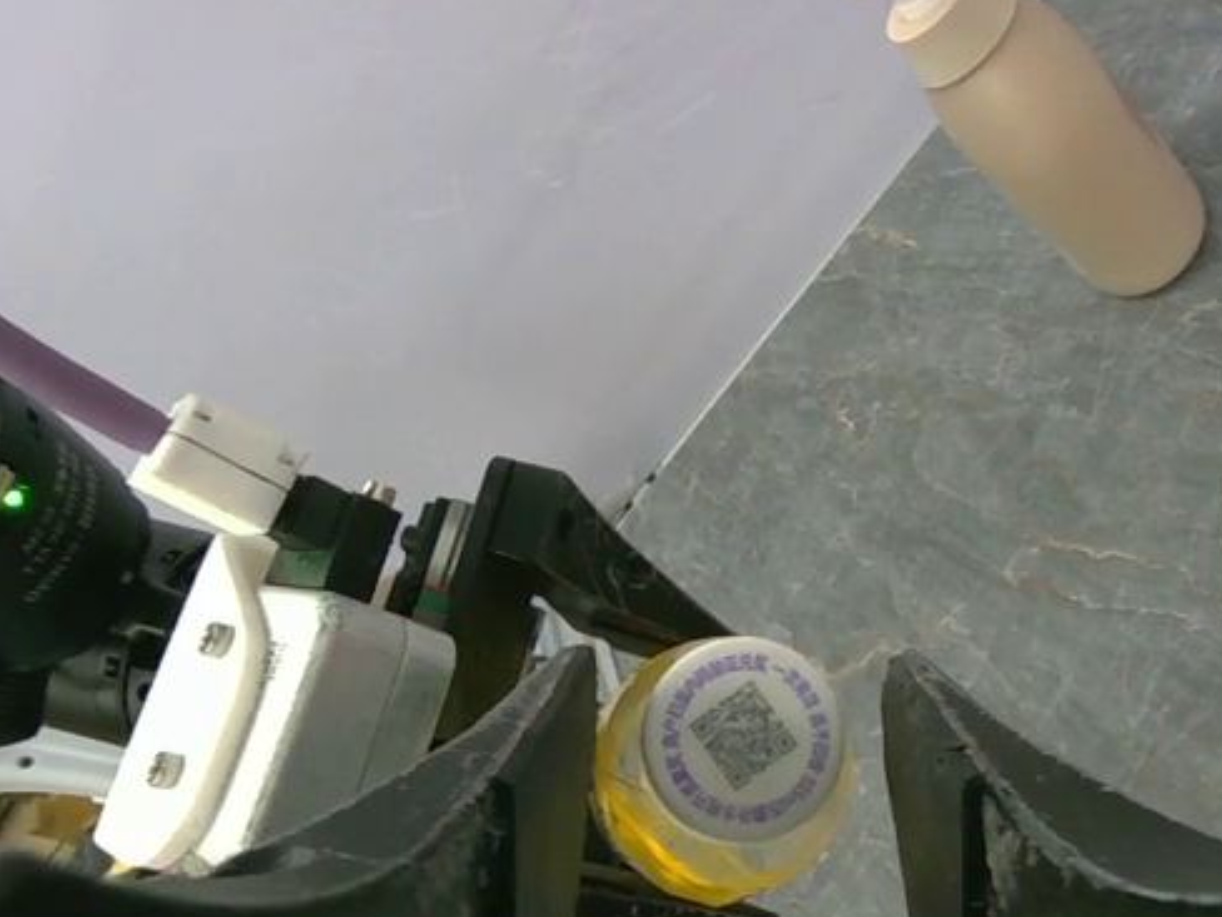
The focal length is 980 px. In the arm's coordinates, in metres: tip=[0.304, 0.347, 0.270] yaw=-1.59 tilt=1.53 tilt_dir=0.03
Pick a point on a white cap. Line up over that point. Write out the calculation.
White cap: pixel (742, 732)
Going straight down, the gripper lands at: (738, 670)
Error right in the image: about 0.003 m
Error up in the image: about -0.012 m
Image right, in the arm's axes = (cos(yaw), sin(yaw)) = (cos(-1.59), sin(-1.59)) = (-0.019, -1.000)
Image up, in the arm's axes = (-sin(yaw), cos(yaw)) = (1.000, -0.019)
Move = error right * image right + error up * image up = 0.003 * (-0.019, -1.000) + (-0.012) * (1.000, -0.019) = (-0.012, -0.003) m
Goal = tip + move = (0.304, 0.347) + (-0.012, -0.003) = (0.292, 0.344) m
Distance to move = sqrt((-0.012)^2 + (-0.003)^2) = 0.012 m
Lined up already (within 0.02 m)? 0.012 < 0.02, so yes
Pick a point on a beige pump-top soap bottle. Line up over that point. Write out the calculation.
Beige pump-top soap bottle: pixel (1025, 101)
Going straight down, the gripper lands at: (738, 670)
Error right in the image: about 0.029 m
Error up in the image: about 0.285 m
Image right, in the arm's axes = (cos(yaw), sin(yaw)) = (cos(-1.59), sin(-1.59)) = (-0.019, -1.000)
Image up, in the arm's axes = (-sin(yaw), cos(yaw)) = (1.000, -0.019)
Move = error right * image right + error up * image up = 0.029 * (-0.019, -1.000) + 0.285 * (1.000, -0.019) = (0.284, -0.034) m
Goal = tip + move = (0.304, 0.347) + (0.284, -0.034) = (0.588, 0.313) m
Distance to move = sqrt(0.284^2 + (-0.034)^2) = 0.286 m
Lined up already (within 0.02 m)? 0.286 >= 0.02, so no
